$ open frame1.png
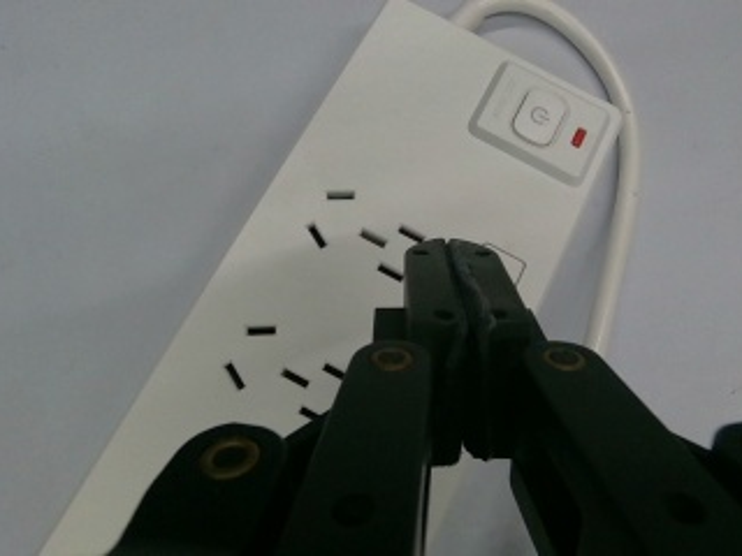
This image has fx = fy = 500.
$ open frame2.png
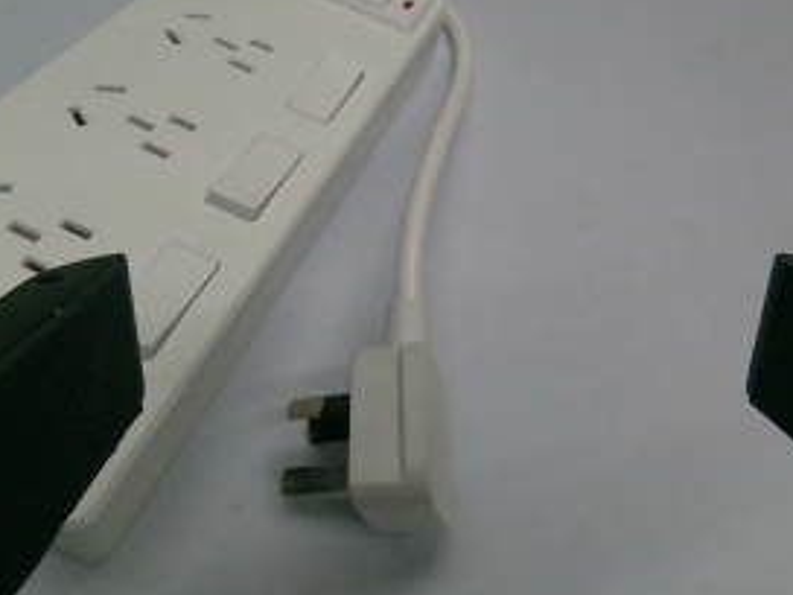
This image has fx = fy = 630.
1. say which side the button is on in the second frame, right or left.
left
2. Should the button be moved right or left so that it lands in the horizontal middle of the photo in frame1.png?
left
